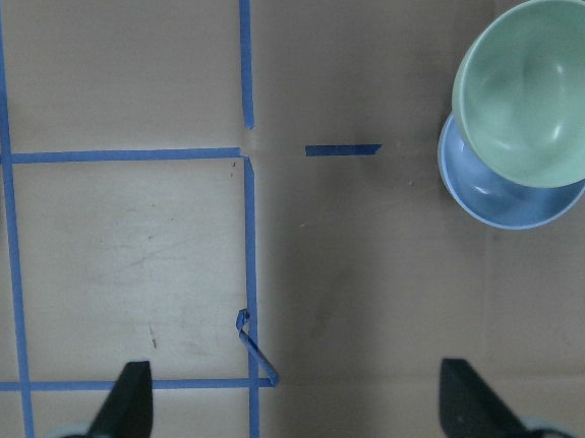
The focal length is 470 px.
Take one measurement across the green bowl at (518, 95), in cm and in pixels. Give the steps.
Real size ≈ 13.1 cm
Edges: (518, 5), (518, 183)
Apparent size = 183 - 5 = 178 px
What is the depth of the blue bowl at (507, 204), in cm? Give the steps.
Real size ≈ 11.9 cm
Edges: (439, 154), (561, 215)
Apparent size = sqrt((561 - 439)^2 + (215 - 154)^2) = 136 px
Distance = focal length * real size / apparent size = 470 * 11.9 / 136 = 41.1 cm
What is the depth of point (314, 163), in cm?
46.3
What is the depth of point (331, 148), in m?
0.46
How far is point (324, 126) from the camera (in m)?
0.46
